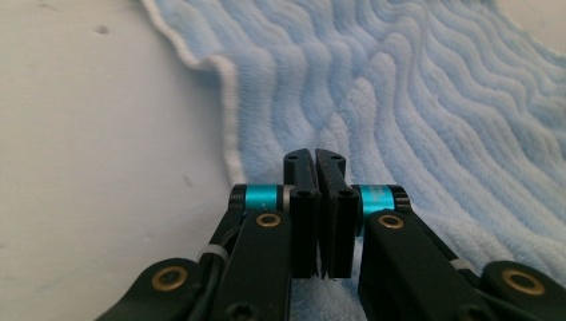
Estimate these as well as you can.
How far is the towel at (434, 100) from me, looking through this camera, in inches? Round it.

About 7 inches

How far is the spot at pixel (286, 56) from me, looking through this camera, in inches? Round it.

About 6 inches

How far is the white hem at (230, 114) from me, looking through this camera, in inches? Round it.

About 5 inches

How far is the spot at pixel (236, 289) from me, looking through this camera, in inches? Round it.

About 2 inches

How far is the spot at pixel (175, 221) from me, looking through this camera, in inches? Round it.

About 4 inches

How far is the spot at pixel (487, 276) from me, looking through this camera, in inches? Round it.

About 2 inches

